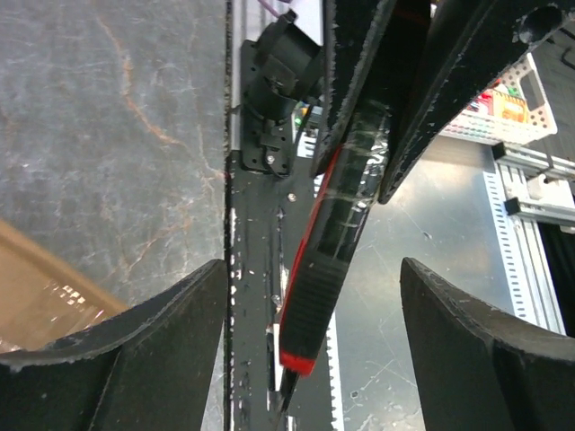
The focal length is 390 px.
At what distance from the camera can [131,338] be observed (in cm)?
7.9

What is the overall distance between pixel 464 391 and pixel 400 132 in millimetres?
77

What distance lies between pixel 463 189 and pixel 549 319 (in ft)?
0.867

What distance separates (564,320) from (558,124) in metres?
2.319

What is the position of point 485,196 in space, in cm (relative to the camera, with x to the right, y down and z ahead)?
(35.0, -3.4, 65.9)

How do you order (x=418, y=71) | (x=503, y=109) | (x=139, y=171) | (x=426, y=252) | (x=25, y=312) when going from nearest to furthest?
1. (x=418, y=71)
2. (x=25, y=312)
3. (x=139, y=171)
4. (x=426, y=252)
5. (x=503, y=109)

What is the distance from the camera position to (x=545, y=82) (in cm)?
259.8

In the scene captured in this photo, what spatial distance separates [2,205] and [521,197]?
77.6cm

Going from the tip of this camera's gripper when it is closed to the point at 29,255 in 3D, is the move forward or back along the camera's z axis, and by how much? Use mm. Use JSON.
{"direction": "forward", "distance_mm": 51}

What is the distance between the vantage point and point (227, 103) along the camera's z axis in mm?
507

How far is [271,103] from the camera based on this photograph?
0.476 metres

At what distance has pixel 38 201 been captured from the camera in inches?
15.06

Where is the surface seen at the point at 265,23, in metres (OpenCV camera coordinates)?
(-0.032, -0.286, 0.581)

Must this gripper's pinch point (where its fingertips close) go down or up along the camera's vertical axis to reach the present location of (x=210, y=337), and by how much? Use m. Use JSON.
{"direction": "down", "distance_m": 0.019}

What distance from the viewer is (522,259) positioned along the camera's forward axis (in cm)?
64.3

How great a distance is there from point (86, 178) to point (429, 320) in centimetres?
39.3

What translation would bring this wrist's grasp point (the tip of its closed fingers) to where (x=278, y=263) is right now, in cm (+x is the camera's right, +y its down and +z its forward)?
(-2.0, 3.7, 31.0)

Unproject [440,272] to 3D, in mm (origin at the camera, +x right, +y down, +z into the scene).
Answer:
(226, 84, 556)

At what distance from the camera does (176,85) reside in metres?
0.485

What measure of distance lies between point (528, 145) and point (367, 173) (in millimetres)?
803

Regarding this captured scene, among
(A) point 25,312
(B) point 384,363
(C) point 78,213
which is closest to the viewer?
(A) point 25,312

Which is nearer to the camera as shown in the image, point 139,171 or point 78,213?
point 78,213

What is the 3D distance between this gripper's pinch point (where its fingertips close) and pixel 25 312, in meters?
0.142

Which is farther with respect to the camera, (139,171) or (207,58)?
(207,58)

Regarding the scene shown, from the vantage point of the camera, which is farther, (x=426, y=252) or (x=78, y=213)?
(x=426, y=252)

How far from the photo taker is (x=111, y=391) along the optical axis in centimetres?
6.6

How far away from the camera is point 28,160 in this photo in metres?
0.391
